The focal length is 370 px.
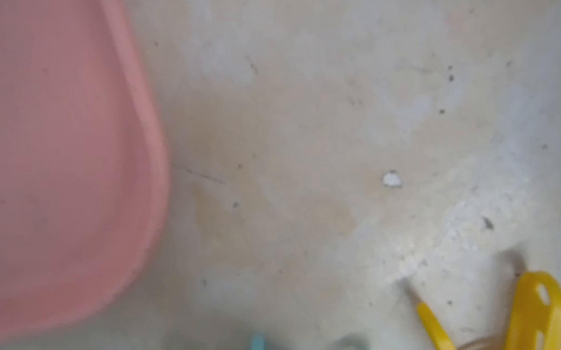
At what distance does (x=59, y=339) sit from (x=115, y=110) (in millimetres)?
59

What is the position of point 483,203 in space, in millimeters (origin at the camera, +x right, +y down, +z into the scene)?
(46, 6, 87)

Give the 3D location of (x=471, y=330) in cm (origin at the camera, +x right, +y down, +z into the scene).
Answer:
(4.8, 3.7, 9.5)

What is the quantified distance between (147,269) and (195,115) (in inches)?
1.46

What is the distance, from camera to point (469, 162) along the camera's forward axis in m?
0.085

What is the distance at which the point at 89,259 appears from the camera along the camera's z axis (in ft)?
0.272

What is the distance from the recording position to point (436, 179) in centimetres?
8.5

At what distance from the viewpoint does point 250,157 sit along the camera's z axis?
81 mm

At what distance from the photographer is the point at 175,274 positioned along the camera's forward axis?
8.7 cm

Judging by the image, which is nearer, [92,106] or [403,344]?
[92,106]

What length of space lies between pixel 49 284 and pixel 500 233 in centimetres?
10.8

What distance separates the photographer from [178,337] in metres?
0.091

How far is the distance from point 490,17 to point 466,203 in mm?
37

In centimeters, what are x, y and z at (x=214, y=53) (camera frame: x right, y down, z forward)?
(-1.4, -2.3, 7.5)

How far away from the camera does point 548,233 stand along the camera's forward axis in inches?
3.54

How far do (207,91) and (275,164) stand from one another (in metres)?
0.021

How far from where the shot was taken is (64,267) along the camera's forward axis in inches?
3.29

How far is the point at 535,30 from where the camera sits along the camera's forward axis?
0.257 feet

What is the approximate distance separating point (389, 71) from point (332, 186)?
0.084 feet

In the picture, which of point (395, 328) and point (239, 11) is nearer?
point (239, 11)
